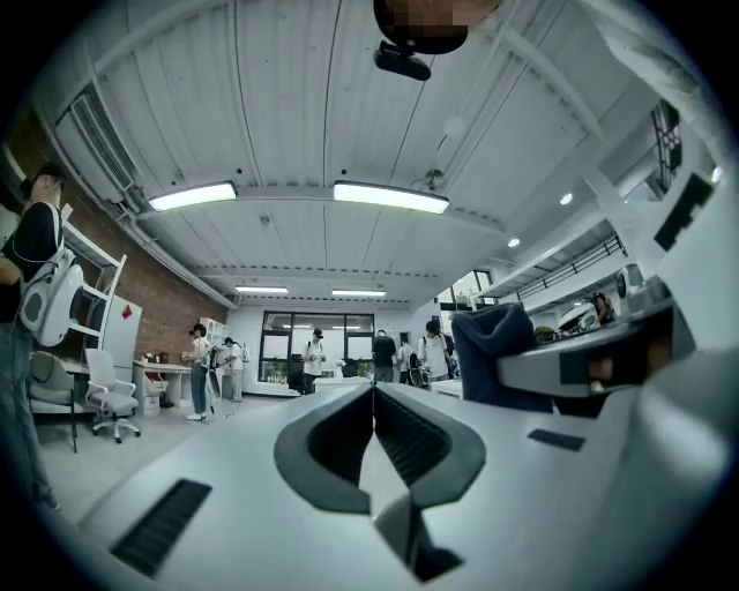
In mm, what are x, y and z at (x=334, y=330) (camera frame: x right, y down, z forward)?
(-1084, 1039, 5148)

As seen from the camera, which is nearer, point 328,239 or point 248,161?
point 248,161

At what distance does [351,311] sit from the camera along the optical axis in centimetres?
531.9

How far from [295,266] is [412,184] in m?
2.535

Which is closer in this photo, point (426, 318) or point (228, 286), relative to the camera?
point (228, 286)

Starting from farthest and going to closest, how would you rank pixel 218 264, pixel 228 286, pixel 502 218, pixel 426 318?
1. pixel 426 318
2. pixel 228 286
3. pixel 218 264
4. pixel 502 218

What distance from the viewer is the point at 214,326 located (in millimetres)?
3499

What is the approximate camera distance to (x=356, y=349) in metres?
5.075

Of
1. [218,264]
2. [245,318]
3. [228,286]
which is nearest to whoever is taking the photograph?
[218,264]

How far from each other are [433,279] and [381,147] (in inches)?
115.78

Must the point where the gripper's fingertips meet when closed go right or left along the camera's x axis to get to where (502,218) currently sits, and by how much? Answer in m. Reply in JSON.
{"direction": "right", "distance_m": 1.929}

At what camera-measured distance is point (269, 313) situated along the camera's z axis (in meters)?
4.860

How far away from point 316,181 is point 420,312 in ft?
15.683

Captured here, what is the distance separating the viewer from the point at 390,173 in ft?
5.270

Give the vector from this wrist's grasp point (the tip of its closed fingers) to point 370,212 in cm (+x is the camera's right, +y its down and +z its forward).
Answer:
(-0.8, -113.7, 200.7)

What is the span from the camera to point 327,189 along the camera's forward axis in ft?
6.052

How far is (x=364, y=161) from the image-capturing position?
1.480 metres

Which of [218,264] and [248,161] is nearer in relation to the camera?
[248,161]

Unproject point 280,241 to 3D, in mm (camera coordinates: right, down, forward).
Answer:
(-1449, -884, 2548)

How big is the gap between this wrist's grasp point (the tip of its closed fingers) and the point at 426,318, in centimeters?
581.8

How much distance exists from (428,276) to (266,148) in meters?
3.449

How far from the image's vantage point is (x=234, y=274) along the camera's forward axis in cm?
320.4

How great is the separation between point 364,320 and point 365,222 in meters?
3.620

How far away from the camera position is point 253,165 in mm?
1377

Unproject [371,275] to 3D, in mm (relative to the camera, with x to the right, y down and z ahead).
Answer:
(24, -440, 3557)

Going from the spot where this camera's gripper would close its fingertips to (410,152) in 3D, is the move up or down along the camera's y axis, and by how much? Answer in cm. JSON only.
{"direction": "up", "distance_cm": 145.9}

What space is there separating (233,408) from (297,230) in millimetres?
4007
